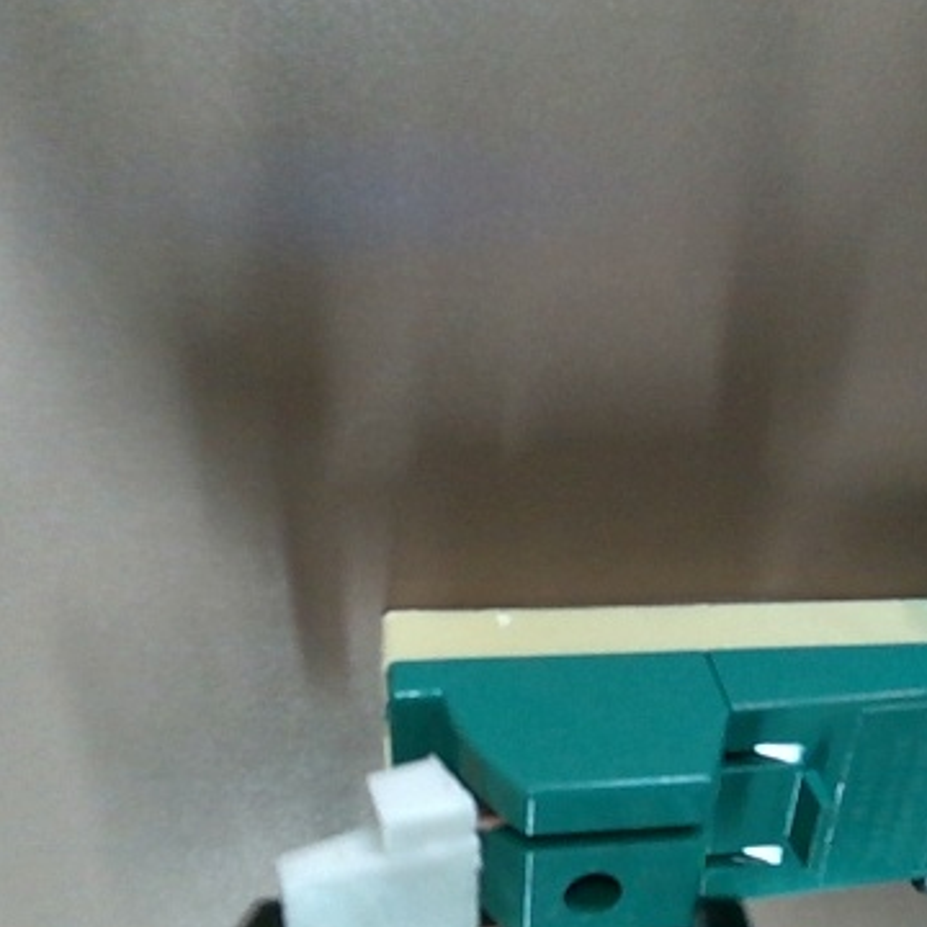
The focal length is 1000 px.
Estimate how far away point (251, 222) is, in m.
0.14
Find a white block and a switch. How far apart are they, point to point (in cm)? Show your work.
White block: at (382, 902), depth ≈ 13.8 cm
Switch: at (778, 735), depth ≈ 15.3 cm
Offset across the image ≈ 6.2 cm
Depth offset = 15.3 − 13.8 = 1.5 cm
Straight-line distance = √(offset across the image² + depth offset²) = √(6.2² + 1.5²) = 6.4 cm
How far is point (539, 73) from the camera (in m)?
0.13
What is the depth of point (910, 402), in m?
0.17
